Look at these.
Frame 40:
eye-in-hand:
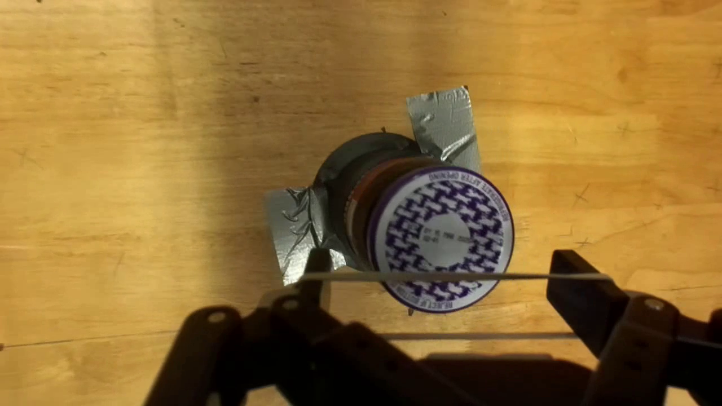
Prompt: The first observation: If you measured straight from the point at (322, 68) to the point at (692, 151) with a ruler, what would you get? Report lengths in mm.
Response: about 315 millimeters

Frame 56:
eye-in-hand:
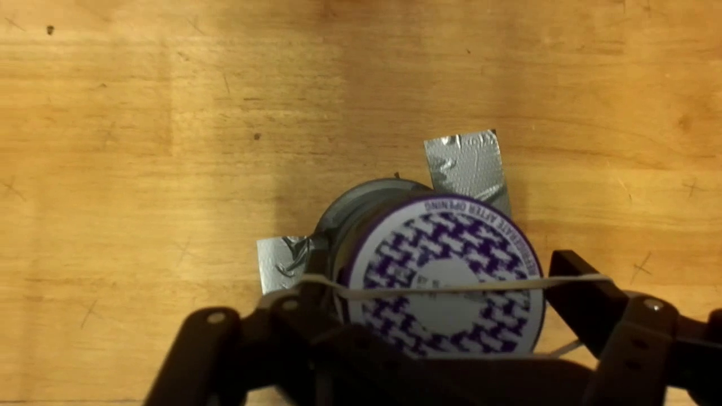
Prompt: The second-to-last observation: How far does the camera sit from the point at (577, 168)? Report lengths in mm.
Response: about 333 millimeters

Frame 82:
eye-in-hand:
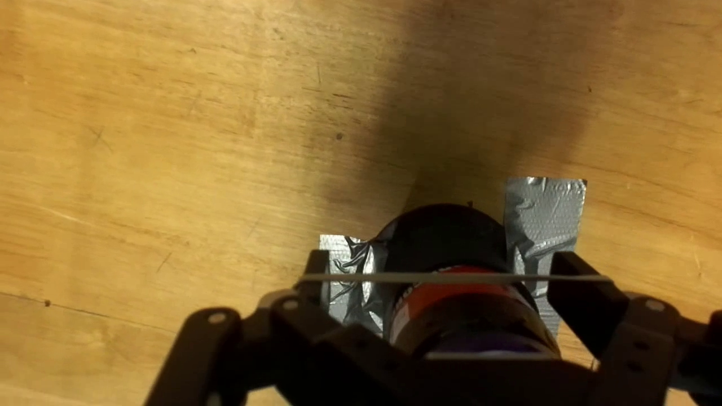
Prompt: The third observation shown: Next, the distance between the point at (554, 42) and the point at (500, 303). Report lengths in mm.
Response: about 157 millimeters

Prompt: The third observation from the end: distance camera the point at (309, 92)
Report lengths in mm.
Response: about 293 millimeters

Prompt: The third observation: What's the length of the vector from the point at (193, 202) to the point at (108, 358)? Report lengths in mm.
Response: about 139 millimeters

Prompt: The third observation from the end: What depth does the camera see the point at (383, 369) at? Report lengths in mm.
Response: about 83 millimeters

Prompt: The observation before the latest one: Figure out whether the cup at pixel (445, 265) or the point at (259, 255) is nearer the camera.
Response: the cup at pixel (445, 265)

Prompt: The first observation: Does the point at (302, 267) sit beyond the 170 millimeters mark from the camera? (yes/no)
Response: yes

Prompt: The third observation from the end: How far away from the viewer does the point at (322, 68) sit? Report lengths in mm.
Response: about 292 millimeters

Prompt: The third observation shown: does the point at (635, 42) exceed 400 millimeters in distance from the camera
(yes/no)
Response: no

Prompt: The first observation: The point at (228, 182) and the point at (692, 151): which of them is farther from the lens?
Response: the point at (692, 151)

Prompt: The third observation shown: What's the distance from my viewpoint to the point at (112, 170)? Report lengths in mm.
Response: about 267 millimeters

